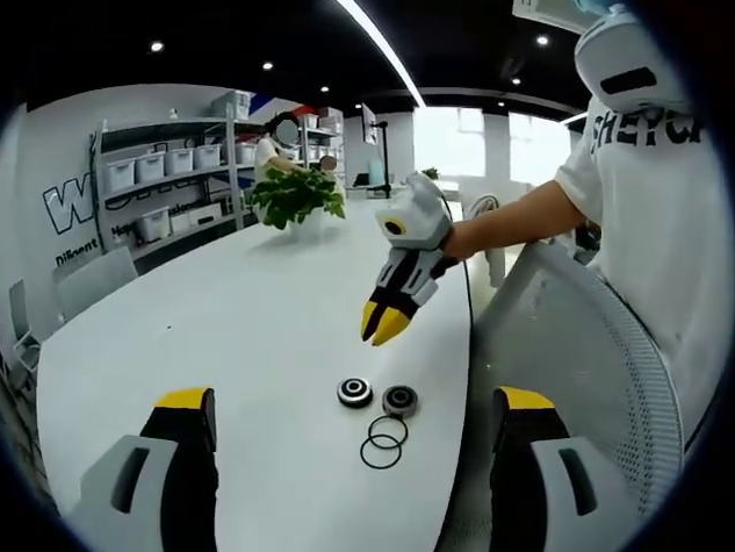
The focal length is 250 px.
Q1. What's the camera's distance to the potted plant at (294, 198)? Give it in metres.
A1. 0.84 m

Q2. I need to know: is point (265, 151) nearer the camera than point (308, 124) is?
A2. yes

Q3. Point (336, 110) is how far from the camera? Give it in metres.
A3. 4.25 m

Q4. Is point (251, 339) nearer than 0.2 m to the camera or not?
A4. no

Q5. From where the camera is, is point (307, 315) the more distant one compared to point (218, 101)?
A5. no

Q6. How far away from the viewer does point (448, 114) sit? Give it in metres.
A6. 4.59 m

